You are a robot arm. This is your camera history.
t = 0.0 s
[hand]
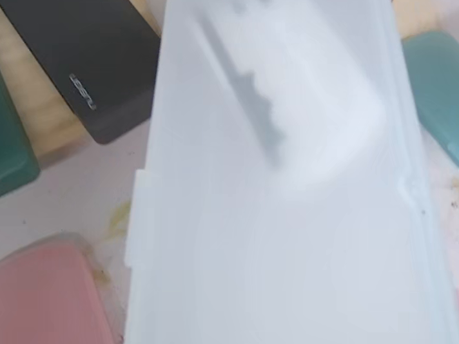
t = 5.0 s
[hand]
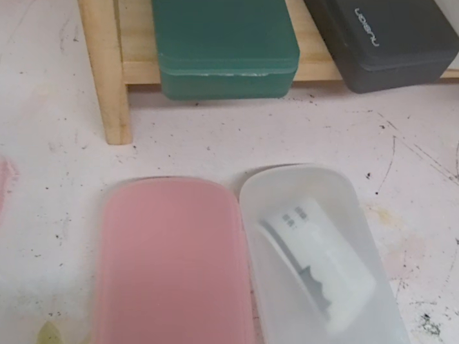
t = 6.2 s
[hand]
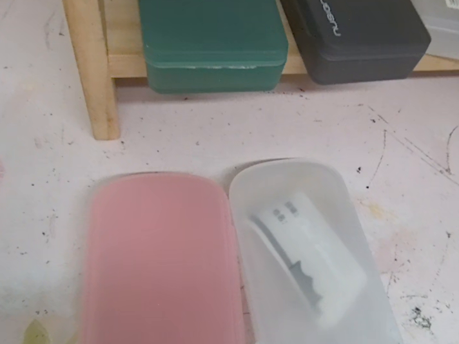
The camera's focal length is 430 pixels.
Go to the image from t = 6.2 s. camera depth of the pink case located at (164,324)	21.5 cm
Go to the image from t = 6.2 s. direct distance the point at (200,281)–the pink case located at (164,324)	2.6 cm
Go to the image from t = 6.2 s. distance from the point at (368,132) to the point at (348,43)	10.4 cm
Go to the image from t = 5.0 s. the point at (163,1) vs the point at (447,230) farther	The point at (447,230)
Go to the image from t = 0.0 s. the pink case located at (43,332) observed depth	29.5 cm
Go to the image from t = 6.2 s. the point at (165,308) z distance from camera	21.9 cm
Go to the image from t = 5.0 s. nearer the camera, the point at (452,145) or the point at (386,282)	The point at (386,282)
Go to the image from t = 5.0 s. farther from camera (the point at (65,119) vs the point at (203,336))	The point at (65,119)
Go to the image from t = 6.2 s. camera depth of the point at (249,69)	21.6 cm
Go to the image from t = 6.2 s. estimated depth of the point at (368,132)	31.2 cm
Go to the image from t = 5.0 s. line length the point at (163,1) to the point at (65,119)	11.0 cm
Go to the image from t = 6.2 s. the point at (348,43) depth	22.3 cm
